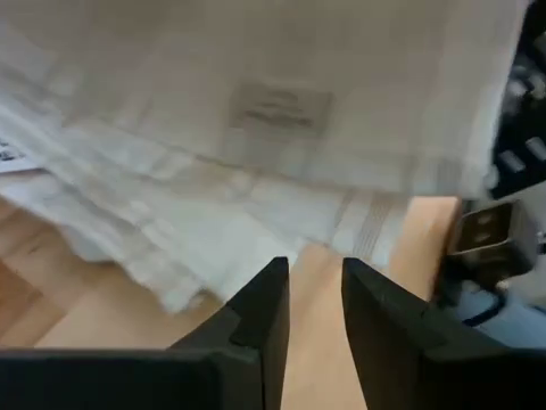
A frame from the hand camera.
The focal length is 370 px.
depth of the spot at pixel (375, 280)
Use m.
0.086m

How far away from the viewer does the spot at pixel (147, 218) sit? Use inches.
6.3in

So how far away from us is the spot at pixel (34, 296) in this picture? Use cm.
13.7cm

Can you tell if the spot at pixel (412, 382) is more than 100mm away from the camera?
no

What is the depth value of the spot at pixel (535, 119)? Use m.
0.565m

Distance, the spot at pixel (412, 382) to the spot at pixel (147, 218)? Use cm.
12.8cm

